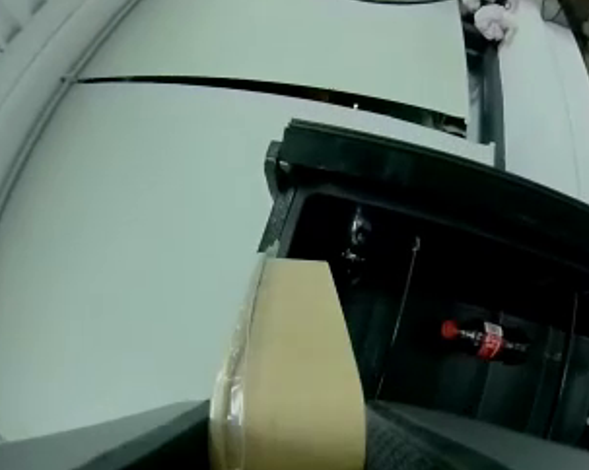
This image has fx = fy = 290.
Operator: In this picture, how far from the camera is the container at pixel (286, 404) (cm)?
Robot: 8
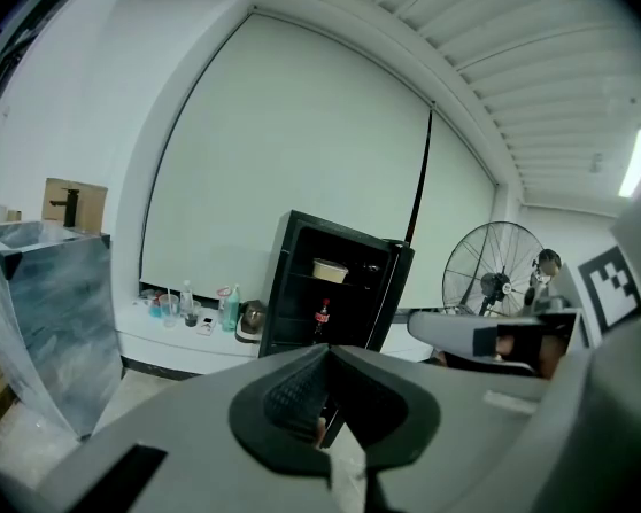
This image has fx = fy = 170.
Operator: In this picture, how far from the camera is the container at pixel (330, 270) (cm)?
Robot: 54
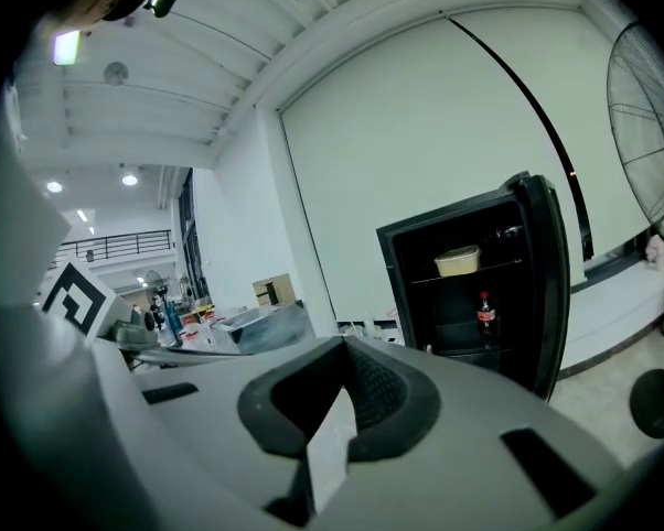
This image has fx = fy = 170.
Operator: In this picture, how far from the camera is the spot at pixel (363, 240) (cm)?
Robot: 108
